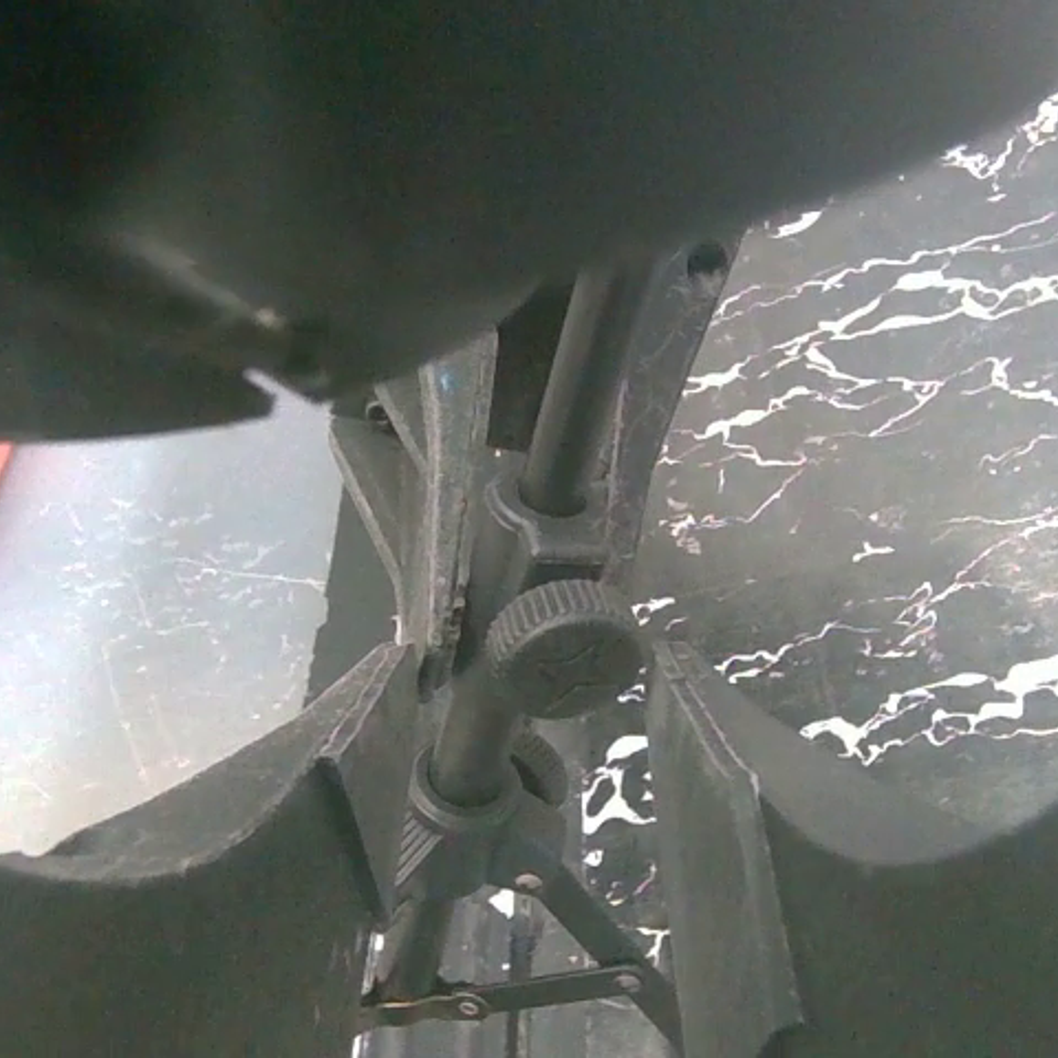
For a two-finger grasp, how wide is the small knurled knob at (565,651)?
2.1 cm
The small knurled knob at (565,651) is how far from the camera?
13.6 cm
Estimate depth: the black tripod at (499,523).
14.4 cm
